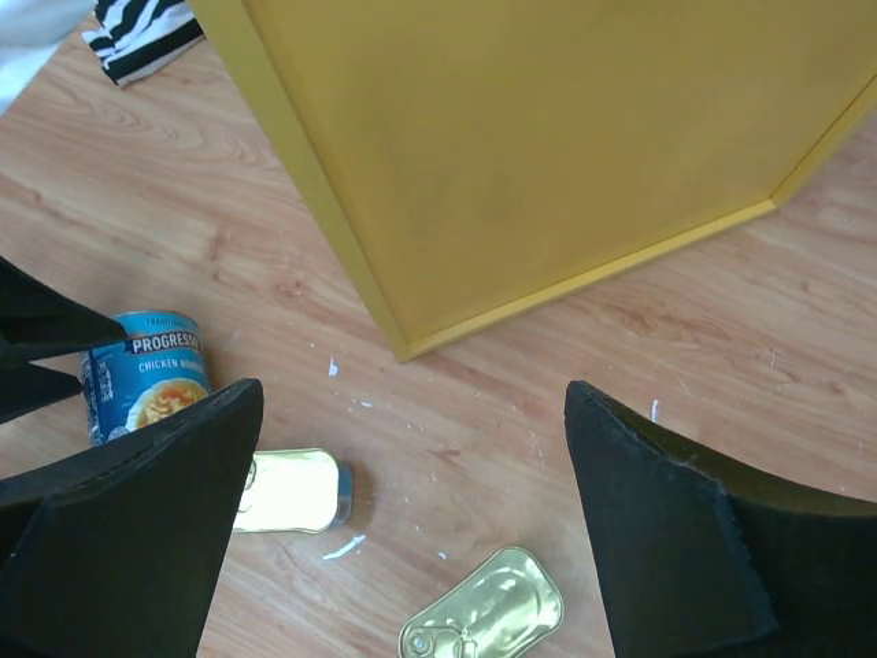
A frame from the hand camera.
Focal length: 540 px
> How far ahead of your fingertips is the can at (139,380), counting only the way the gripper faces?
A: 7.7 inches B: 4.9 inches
B: 4.9 inches
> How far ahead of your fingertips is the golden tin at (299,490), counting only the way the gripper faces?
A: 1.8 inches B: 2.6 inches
B: 2.6 inches
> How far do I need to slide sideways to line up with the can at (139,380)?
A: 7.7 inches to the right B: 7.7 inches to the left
B: 7.7 inches to the left
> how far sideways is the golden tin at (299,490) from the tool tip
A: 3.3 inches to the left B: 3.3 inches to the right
A: 3.3 inches to the left
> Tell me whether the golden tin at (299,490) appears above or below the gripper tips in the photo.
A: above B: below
B: below
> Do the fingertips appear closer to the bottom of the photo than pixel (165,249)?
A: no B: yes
B: yes
